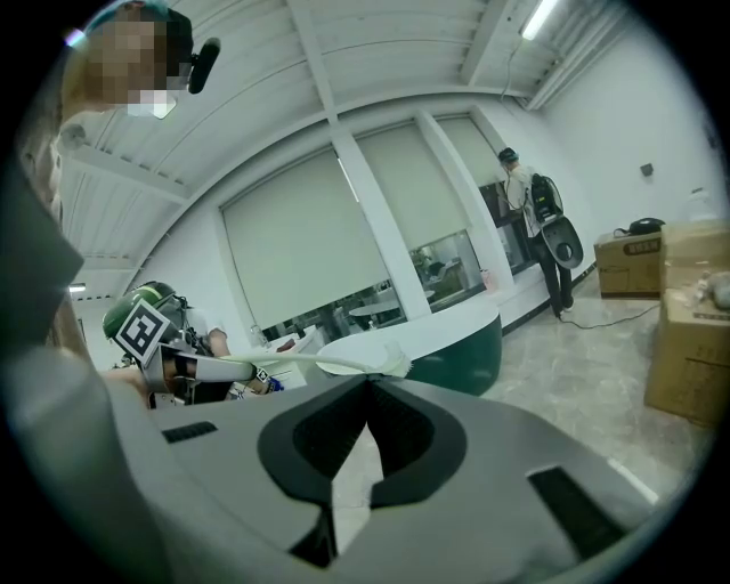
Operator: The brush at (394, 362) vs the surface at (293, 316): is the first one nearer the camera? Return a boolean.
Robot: true
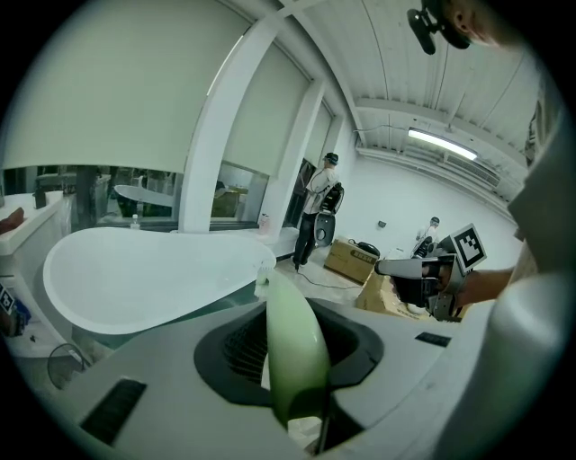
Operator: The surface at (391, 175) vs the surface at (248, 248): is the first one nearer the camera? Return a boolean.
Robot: false
